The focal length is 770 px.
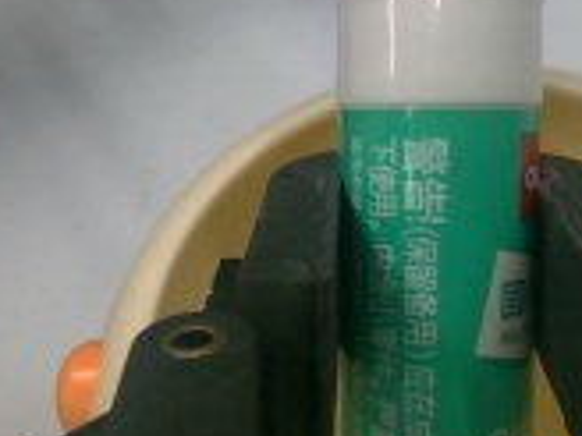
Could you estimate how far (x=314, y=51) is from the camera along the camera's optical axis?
27.5cm

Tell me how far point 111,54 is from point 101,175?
61 millimetres

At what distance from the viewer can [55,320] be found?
232 millimetres

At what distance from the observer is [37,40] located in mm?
316

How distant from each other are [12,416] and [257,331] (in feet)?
0.569

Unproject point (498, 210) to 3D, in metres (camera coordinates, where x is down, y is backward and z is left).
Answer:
(-0.001, -0.070, -0.019)

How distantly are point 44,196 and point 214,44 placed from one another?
0.083 meters

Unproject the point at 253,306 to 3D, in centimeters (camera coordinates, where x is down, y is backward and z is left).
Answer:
(0.7, -6.4, 0.3)

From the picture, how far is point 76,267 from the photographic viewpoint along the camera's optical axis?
9.54 inches

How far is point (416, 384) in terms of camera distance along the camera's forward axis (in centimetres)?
7.3

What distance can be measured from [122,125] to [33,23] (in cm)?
8.3

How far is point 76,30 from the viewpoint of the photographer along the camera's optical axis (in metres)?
0.314

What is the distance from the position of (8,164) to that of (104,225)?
5.1 cm

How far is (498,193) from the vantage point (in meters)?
0.070

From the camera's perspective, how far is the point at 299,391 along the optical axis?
2.59 inches

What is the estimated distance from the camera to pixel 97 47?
0.305 meters

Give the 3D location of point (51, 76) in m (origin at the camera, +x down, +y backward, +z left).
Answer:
(-0.054, -0.300, 0.090)
